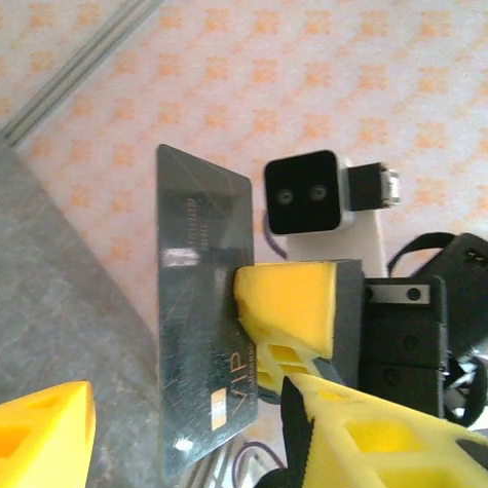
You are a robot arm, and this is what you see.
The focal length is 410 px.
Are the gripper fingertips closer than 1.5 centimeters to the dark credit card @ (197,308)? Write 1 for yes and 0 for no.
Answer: 0
